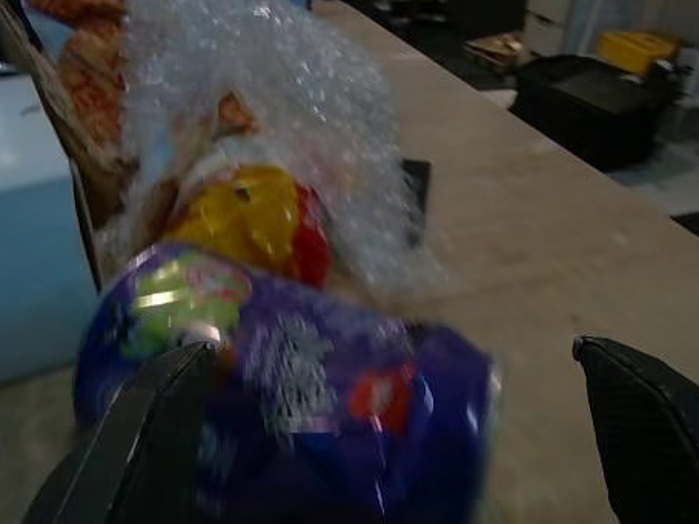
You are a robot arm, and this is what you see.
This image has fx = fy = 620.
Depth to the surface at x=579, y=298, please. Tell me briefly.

Somewhere near 9.1 inches.

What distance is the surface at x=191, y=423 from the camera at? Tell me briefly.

Somewhere near 3.7 inches.

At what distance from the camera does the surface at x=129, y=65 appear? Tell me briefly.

10.0 inches from the camera.

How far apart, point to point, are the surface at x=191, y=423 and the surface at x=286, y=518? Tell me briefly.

Best guess: 1.8 inches.

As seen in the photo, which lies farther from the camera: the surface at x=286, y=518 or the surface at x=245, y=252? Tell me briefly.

The surface at x=245, y=252 is the farther one.

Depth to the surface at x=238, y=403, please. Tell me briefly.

It's roughly 5.1 inches from the lens.

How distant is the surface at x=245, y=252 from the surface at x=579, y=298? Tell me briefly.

The distance is about 5.1 inches.

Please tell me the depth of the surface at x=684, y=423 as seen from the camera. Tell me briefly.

That's 3.1 inches.

